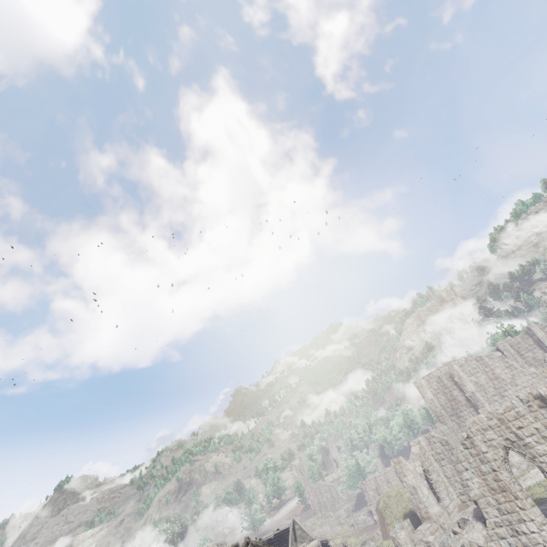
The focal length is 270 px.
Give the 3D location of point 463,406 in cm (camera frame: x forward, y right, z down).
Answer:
(3453, 2401, 1678)

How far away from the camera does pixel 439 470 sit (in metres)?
26.8

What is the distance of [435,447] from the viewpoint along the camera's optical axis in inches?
1089

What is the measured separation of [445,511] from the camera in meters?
23.8

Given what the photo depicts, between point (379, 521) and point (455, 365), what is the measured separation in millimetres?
20253

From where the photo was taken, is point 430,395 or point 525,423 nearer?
point 525,423

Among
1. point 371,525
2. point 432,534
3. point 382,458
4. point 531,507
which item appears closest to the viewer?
point 531,507

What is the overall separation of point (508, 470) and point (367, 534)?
38.4 m

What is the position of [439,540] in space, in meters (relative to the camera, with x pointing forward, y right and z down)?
(18.31, 11.13, 17.88)

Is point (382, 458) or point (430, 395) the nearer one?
point (430, 395)

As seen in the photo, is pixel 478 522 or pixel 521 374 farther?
pixel 521 374

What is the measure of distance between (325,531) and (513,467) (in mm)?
42785

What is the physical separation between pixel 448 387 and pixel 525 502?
22.3m

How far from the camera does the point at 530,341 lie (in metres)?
37.9

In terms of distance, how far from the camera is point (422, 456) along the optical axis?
27062 millimetres

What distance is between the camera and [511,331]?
146 feet

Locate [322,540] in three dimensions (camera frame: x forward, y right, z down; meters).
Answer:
(38.62, 6.94, 37.72)

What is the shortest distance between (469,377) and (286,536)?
1452 inches

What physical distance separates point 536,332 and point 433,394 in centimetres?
1626

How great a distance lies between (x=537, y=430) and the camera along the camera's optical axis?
15.8 m

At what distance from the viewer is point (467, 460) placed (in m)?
17.9

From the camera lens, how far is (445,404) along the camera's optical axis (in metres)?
36.0

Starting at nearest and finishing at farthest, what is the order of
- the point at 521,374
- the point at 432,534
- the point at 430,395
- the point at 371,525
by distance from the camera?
the point at 432,534 < the point at 521,374 < the point at 430,395 < the point at 371,525
